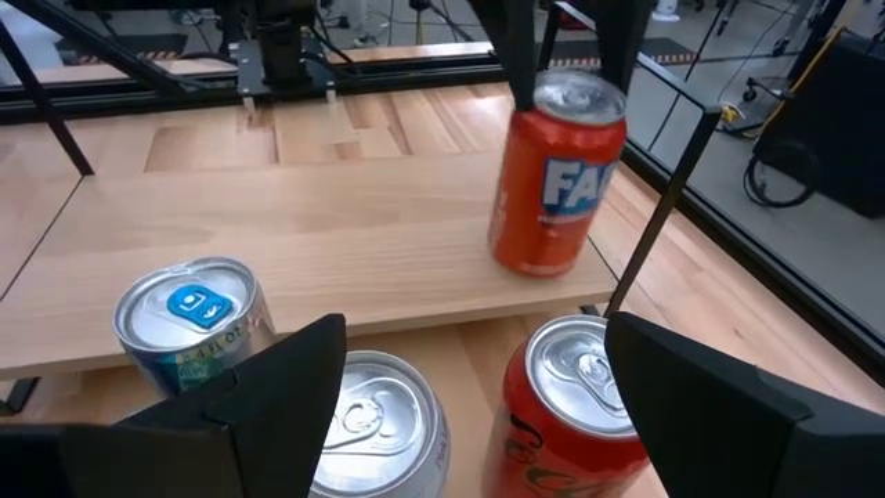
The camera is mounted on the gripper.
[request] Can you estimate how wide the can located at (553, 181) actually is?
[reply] approx. 6.1 centimetres
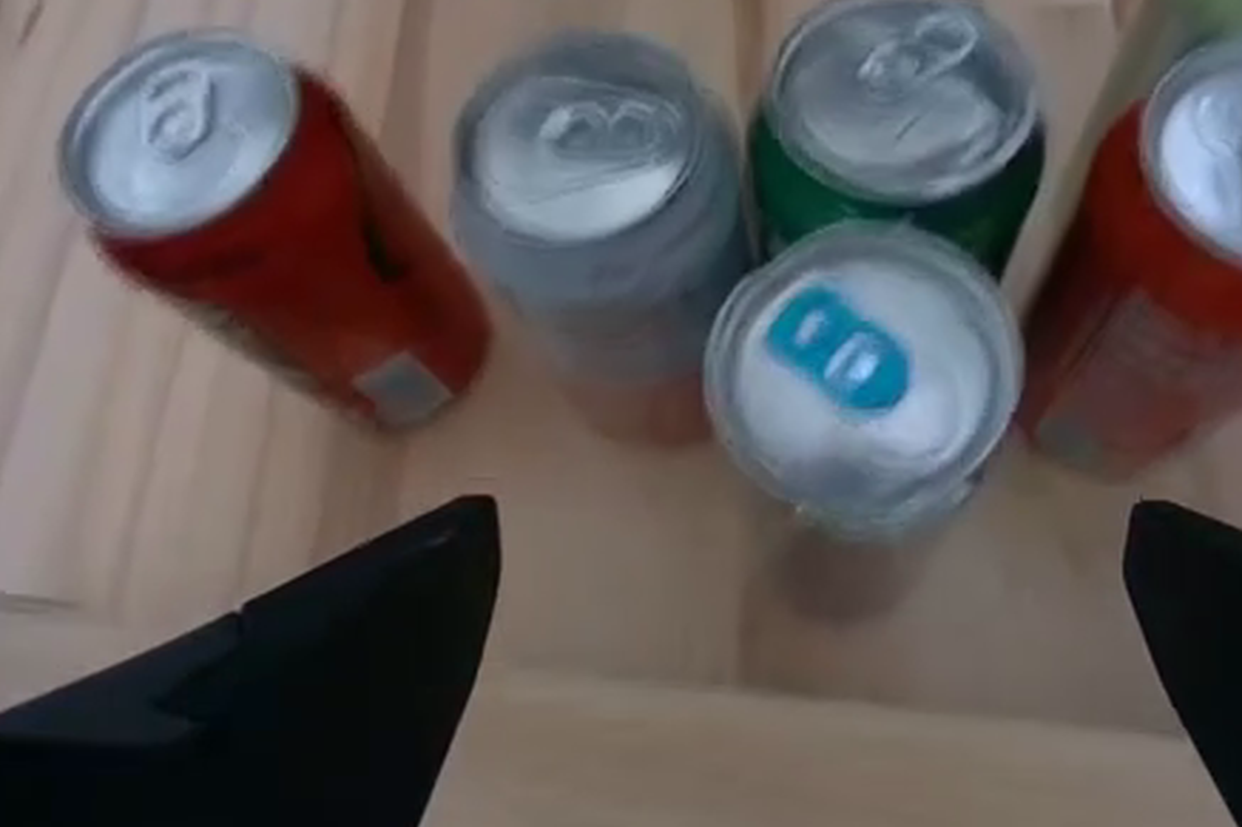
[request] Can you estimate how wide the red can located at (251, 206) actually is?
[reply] approx. 6.1 centimetres
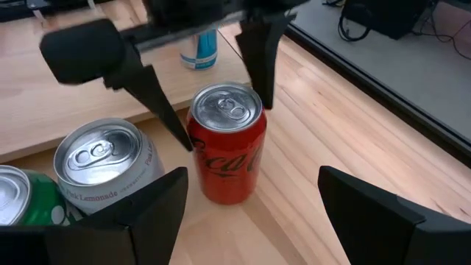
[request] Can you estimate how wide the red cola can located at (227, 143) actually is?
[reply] approx. 5.6 centimetres
